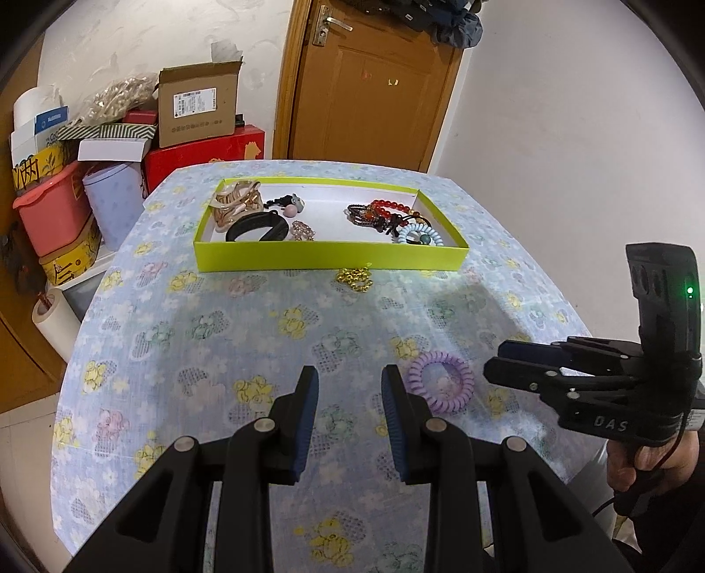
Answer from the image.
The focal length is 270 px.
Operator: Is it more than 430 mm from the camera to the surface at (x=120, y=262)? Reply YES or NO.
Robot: NO
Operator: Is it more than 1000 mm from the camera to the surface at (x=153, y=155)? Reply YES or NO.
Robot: NO
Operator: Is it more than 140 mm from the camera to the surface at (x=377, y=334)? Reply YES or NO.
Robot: YES
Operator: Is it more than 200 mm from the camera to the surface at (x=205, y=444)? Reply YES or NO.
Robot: NO
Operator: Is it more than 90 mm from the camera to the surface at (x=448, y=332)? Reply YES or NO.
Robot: YES
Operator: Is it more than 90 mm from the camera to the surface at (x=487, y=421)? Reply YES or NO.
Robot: YES
